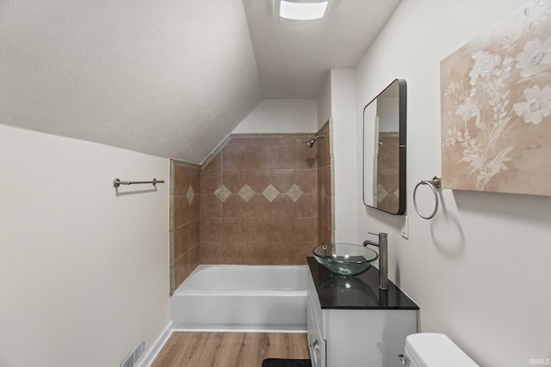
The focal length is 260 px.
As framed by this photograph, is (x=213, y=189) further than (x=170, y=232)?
Yes

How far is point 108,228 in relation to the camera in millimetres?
1493

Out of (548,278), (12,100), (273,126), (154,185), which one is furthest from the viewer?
(273,126)

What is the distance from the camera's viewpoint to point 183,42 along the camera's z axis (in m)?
1.32

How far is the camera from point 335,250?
2.13m

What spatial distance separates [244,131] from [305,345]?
93.9 inches

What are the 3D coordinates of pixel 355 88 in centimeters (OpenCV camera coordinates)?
(74, -88, 239)

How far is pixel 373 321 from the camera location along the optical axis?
1332 mm

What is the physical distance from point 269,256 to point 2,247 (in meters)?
2.60

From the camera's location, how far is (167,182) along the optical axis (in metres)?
2.35

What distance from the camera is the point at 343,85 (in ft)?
7.87

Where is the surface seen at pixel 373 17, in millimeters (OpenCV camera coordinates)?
(628, -1068, 1657)

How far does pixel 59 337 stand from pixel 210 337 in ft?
4.66

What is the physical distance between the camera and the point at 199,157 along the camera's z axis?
3039 mm

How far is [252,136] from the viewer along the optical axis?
325cm

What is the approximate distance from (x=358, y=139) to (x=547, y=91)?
168 centimetres

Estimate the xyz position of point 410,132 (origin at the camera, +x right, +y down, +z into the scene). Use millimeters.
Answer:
(744, -281, 1425)

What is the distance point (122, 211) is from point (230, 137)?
5.98 feet

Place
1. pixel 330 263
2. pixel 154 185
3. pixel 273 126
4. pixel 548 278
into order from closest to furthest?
pixel 548 278, pixel 330 263, pixel 154 185, pixel 273 126

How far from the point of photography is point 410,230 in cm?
145

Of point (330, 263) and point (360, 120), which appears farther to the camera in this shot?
point (360, 120)

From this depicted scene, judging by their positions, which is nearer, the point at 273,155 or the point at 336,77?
the point at 336,77

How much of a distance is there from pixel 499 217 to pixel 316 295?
3.54ft
